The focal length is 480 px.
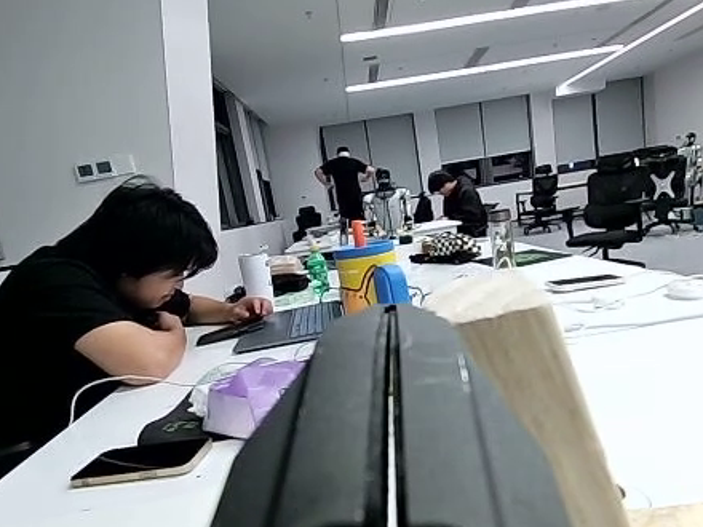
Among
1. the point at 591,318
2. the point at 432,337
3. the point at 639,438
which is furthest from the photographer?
the point at 591,318

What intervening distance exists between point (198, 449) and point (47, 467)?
0.20 metres

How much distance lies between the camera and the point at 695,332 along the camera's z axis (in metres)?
0.67

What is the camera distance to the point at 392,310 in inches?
3.63

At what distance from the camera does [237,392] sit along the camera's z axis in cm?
59.2

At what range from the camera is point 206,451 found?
1.897 feet

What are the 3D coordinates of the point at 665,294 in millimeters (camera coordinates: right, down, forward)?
(600, 59, 887)

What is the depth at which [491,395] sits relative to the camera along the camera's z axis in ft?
0.22

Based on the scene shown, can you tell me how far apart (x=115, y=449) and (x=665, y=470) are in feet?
1.98

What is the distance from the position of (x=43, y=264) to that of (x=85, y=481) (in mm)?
591

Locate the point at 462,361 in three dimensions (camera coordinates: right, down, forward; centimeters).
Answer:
(1.7, 1.5, 7.4)

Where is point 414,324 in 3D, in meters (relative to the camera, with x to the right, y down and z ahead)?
(0.011, 0.011, 0.084)

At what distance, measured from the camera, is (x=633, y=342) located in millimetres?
675

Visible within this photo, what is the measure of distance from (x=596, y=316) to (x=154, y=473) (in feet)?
2.36

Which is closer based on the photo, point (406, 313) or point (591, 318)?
point (406, 313)

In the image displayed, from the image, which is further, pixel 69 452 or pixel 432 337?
pixel 69 452

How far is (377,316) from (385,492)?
3.7 cm

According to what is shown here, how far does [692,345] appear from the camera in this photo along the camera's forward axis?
63.1 cm

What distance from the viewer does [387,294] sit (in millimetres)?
605

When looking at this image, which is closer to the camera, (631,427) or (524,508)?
(524,508)

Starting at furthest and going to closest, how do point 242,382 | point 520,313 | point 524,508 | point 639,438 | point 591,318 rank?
1. point 591,318
2. point 242,382
3. point 639,438
4. point 520,313
5. point 524,508

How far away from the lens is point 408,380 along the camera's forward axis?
0.07 metres
